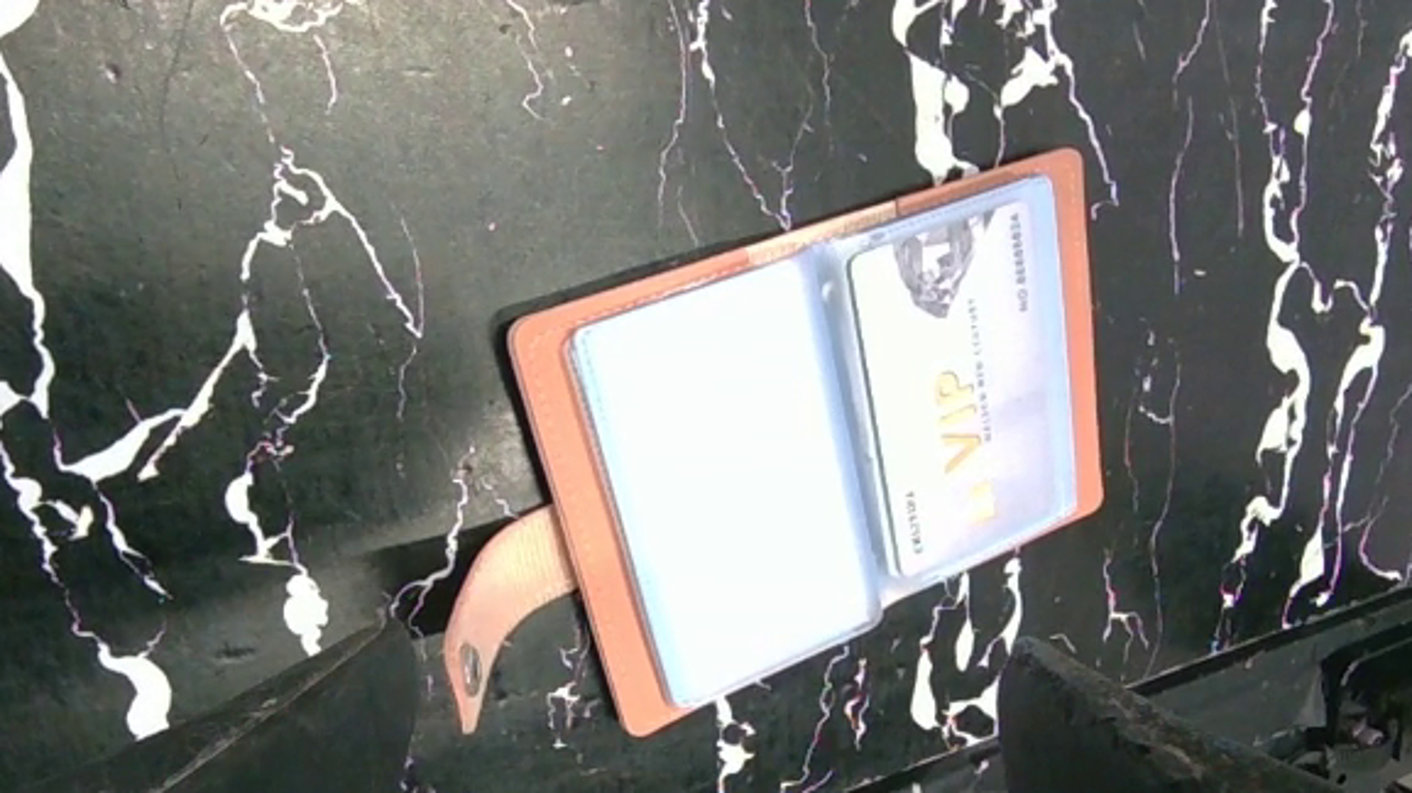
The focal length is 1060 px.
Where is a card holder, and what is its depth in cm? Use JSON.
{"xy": [808, 405], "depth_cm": 25.1}
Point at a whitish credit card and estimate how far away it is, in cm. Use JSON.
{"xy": [960, 363], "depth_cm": 26.7}
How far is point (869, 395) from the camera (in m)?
0.26
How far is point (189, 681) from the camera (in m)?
0.21
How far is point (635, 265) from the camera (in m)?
0.23
